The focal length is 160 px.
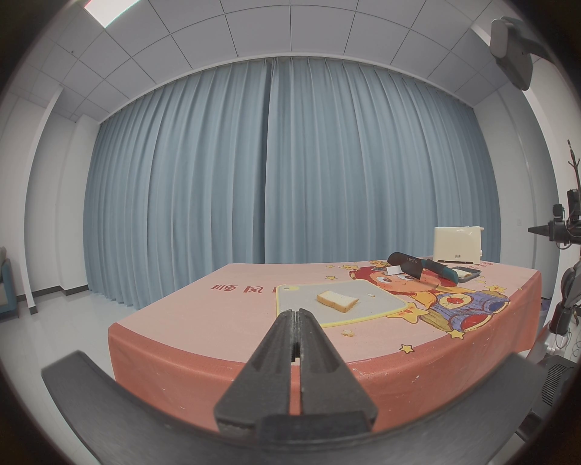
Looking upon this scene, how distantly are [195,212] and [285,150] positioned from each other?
92.2cm

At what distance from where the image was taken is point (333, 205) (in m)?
1.181

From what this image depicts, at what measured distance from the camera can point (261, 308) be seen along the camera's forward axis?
0.288 m

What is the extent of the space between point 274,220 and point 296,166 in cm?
45.1

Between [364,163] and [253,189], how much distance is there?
0.926 m

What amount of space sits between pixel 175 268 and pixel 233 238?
25.40 inches

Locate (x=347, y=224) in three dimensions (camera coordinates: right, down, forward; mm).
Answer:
(440, -62, 1173)

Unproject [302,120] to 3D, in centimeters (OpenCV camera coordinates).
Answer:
(10.8, -98.0, 120.4)

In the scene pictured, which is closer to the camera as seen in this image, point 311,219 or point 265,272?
point 265,272

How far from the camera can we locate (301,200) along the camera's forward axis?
121.4cm

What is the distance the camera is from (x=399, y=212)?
1.189 m

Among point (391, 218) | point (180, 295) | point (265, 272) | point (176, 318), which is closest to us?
point (176, 318)

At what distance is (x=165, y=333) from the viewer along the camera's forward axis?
6.97 inches

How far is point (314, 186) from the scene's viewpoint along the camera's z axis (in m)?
1.192

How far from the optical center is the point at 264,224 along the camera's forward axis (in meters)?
1.155

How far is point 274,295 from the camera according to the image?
351 millimetres

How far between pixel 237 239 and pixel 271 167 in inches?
24.39

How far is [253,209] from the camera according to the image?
3.842ft

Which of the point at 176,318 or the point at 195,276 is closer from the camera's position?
the point at 176,318

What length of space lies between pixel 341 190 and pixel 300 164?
38.8cm

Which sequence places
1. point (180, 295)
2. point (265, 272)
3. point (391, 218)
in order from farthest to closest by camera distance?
point (391, 218) → point (265, 272) → point (180, 295)

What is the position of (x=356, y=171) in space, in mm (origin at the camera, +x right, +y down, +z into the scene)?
(539, -499, 1185)
